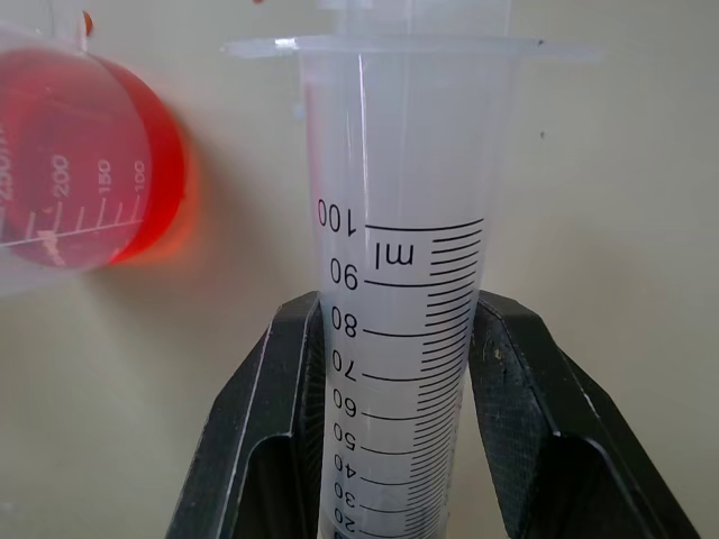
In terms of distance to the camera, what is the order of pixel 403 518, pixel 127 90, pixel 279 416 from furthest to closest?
pixel 127 90
pixel 403 518
pixel 279 416

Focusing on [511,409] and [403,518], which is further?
[403,518]

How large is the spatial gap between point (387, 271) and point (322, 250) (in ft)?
0.042

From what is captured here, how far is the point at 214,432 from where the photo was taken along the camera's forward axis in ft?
0.198

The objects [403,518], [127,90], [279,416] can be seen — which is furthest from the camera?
[127,90]

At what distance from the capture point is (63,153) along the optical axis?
0.102m

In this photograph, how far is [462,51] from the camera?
6.5 centimetres

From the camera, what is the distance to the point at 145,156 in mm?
126

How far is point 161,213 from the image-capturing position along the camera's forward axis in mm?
143

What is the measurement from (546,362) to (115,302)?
0.499 feet

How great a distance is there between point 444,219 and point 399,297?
1.5 cm

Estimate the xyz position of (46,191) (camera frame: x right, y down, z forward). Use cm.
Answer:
(-6.9, -1.8, 9.9)

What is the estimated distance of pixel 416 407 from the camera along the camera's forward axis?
8.5 cm

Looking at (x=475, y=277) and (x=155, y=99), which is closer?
(x=475, y=277)

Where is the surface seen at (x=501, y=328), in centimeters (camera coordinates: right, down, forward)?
(2.5, 1.0, 7.4)

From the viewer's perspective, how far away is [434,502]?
0.098 meters

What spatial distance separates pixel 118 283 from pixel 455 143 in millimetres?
140

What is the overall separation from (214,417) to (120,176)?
0.273 ft

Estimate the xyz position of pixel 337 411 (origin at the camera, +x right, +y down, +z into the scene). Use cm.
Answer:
(-0.3, 2.8, 8.9)

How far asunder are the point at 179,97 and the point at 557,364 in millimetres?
133

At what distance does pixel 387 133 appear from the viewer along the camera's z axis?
67 millimetres

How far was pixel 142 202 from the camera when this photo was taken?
5.11 inches
